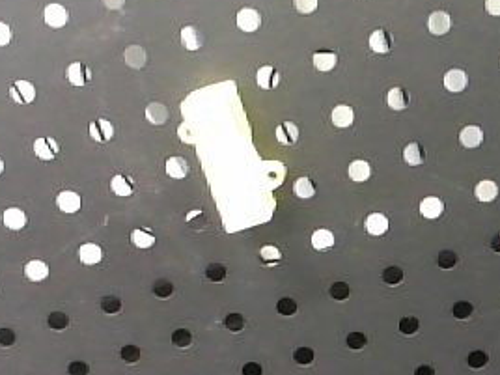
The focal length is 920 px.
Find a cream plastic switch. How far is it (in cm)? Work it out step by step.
Location: (241, 180)
Edge pixels: (201, 88), (266, 222)
Apparent size = sqrt((266 - 201)^2 + (222 - 88)^2) = 149 px
True size: about 3.9 cm
Distance = focal length * true size / apparent size = 920 * 3.9 / 149 = 24.1 cm
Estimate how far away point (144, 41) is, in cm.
24.1
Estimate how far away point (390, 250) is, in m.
0.255
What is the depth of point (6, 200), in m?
0.251
